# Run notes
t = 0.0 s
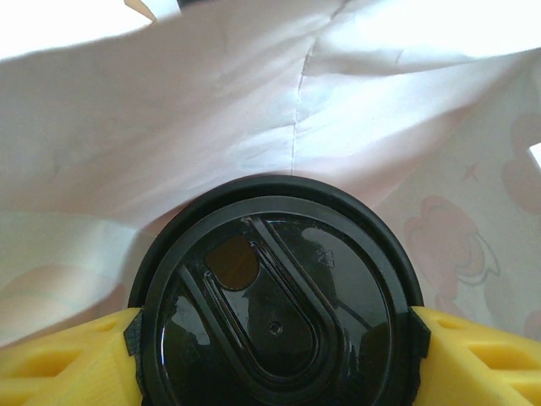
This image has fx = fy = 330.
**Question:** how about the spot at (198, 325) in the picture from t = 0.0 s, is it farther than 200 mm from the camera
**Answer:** nope

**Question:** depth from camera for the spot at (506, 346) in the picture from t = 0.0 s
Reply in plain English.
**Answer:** Along the camera's viewing axis, the spot at (506, 346) in the picture from t = 0.0 s is 70 mm out.

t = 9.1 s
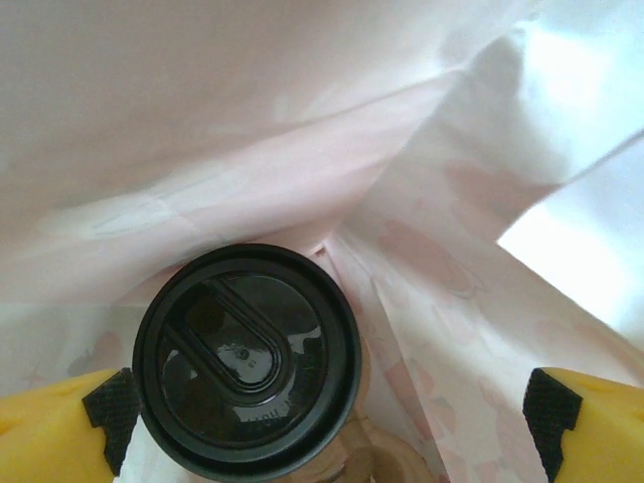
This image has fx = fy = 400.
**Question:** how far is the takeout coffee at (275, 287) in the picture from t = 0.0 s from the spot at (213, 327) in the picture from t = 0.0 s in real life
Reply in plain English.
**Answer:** The straight-line distance between the spot at (213, 327) in the picture from t = 0.0 s and the takeout coffee at (275, 287) in the picture from t = 0.0 s is 19 mm.

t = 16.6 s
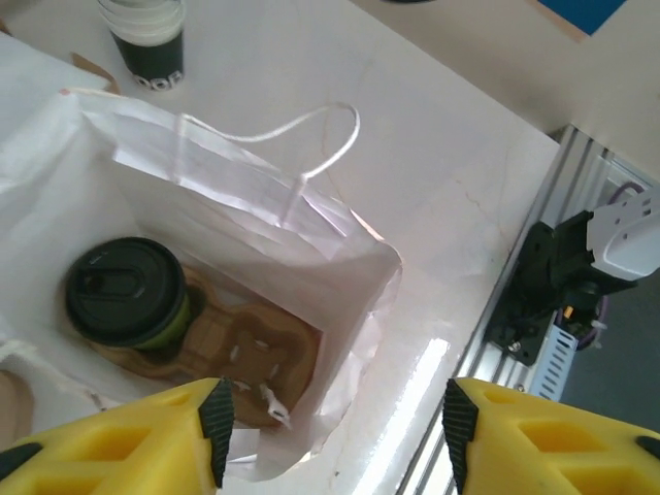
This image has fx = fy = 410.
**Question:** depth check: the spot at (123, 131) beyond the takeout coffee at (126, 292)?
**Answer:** nope

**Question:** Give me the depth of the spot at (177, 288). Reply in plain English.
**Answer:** The distance from the camera to the spot at (177, 288) comes out to 320 mm.

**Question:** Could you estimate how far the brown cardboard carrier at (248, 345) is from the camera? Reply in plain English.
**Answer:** The camera is separated from the brown cardboard carrier at (248, 345) by 428 mm.

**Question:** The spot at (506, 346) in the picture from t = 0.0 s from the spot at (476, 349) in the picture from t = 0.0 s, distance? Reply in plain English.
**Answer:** The straight-line distance between the spot at (506, 346) in the picture from t = 0.0 s and the spot at (476, 349) in the picture from t = 0.0 s is 7 mm.

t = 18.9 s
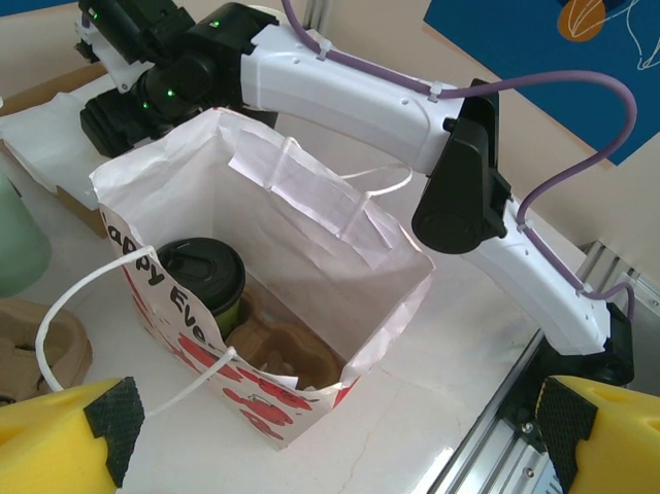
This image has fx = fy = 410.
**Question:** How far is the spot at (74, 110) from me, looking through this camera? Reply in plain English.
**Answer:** The camera sees the spot at (74, 110) at a depth of 544 mm.

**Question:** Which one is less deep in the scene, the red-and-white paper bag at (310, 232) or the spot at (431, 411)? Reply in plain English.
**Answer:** Between the spot at (431, 411) and the red-and-white paper bag at (310, 232), the nearer to the camera turns out to be the red-and-white paper bag at (310, 232).

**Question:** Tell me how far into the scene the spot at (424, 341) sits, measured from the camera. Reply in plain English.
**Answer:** The depth of the spot at (424, 341) is 537 mm.

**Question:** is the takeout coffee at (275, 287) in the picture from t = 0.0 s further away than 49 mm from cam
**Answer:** yep

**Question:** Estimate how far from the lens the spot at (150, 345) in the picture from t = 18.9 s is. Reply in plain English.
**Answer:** The estimated depth of the spot at (150, 345) in the picture from t = 18.9 s from the camera is 454 mm.

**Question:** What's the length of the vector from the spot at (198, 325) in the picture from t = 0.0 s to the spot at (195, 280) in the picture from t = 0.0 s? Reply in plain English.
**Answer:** A straight line from the spot at (198, 325) in the picture from t = 0.0 s to the spot at (195, 280) in the picture from t = 0.0 s would be 11 mm long.

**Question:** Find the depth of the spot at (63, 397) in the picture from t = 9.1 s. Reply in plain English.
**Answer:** Relative to the camera, the spot at (63, 397) in the picture from t = 9.1 s sits at a depth of 76 mm.

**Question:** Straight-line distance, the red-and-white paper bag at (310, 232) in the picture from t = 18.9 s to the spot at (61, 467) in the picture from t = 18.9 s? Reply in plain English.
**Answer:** Between the red-and-white paper bag at (310, 232) in the picture from t = 18.9 s and the spot at (61, 467) in the picture from t = 18.9 s, the distance is 281 mm.

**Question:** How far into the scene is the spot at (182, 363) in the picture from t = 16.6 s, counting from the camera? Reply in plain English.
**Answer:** The spot at (182, 363) in the picture from t = 16.6 s is at a depth of 380 mm.

